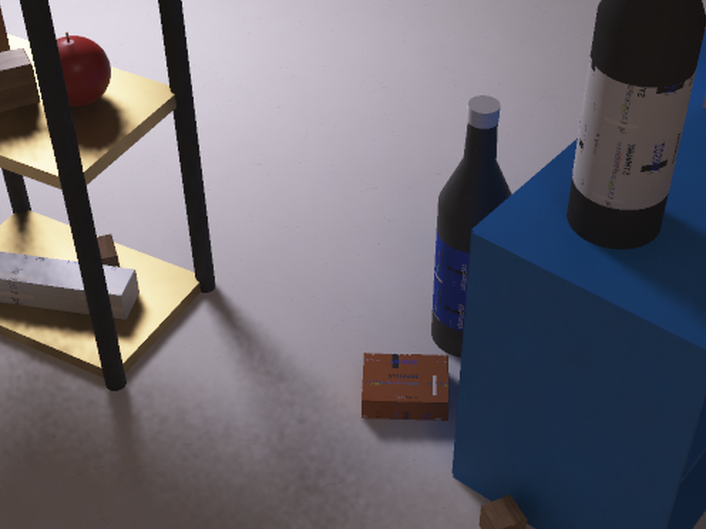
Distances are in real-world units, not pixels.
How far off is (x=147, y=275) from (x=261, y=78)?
1.451 ft

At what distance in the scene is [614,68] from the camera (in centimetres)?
80.7

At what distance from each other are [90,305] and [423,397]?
0.34 metres

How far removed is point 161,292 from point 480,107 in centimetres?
44.3

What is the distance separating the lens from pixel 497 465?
1068 millimetres

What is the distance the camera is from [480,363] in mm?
1003

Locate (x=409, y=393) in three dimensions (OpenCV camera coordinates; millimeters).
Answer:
(57, 130, 1174)

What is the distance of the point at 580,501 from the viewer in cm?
101.5

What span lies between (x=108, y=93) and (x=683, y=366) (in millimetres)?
622

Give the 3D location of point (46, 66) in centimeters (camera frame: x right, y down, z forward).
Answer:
(-24.9, -16.1, 95.4)

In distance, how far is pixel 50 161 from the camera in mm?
1069

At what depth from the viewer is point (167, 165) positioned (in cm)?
150.6

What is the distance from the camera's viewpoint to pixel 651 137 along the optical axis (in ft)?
2.73

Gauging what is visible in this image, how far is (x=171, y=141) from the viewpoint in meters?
1.54

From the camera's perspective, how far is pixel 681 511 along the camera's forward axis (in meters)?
1.09

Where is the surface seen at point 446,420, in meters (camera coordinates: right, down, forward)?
(0.095, 0.159, 1.181)
